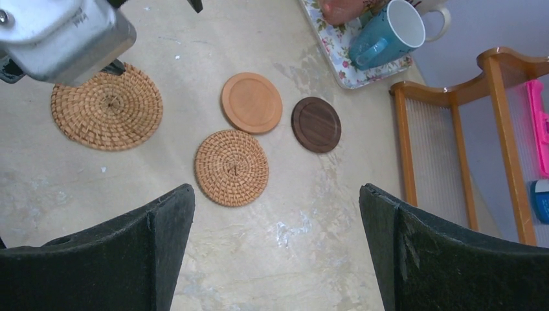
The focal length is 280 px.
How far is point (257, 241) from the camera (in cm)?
36.0
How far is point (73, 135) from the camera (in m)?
0.29
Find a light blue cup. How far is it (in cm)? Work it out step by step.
Location: (392, 35)
Edge pixels: (374, 16), (396, 59)
Apparent size = sqrt((396 - 374)^2 + (59 - 16)^2) = 48 px
True size ≈ 7.3 cm
Distance from the camera = focal length * true size / apparent size = 280 * 7.3 / 48 = 42.6 cm
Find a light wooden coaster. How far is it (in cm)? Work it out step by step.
Location: (250, 96)
Edge pixels: (251, 73), (251, 133)
Apparent size = 133 - 73 = 60 px
True size ≈ 8.8 cm
Distance from the camera = focal length * true size / apparent size = 280 * 8.8 / 60 = 41.1 cm
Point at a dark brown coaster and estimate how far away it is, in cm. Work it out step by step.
Location: (315, 119)
Edge pixels: (316, 97), (316, 152)
Apparent size = 152 - 97 = 55 px
True size ≈ 8.9 cm
Distance from the camera = focal length * true size / apparent size = 280 * 8.9 / 55 = 45.3 cm
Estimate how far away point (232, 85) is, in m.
0.38
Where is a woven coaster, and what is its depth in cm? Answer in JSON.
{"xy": [105, 111], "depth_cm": 30.8}
